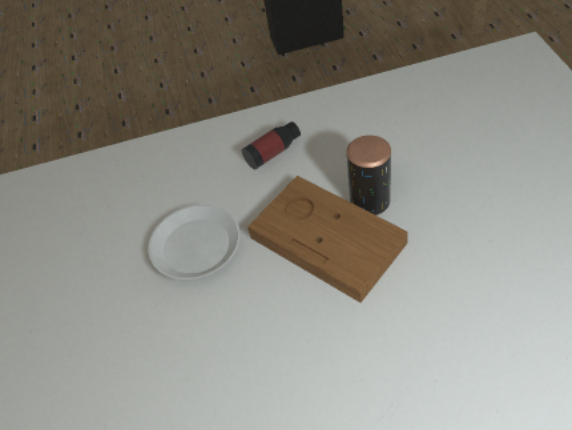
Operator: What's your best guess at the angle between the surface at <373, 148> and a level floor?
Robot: 0°
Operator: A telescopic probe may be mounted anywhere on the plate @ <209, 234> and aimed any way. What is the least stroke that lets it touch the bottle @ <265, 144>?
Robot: 102 mm
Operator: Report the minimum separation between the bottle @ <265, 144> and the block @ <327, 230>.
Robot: 75 mm
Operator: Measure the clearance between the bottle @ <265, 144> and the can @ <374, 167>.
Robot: 150 mm
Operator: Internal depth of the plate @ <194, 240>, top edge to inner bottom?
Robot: 14 mm
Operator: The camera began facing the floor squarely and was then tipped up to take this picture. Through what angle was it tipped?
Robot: 39°
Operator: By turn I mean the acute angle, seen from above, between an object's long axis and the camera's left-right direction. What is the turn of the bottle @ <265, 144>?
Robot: 39°
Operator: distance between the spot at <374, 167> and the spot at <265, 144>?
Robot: 239 mm
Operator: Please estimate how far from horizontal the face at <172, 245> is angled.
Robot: 1°
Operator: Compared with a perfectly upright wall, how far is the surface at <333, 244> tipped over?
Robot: 90°
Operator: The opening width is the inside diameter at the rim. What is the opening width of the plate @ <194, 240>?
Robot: 139 mm
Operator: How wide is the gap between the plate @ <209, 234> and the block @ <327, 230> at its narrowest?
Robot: 14 mm
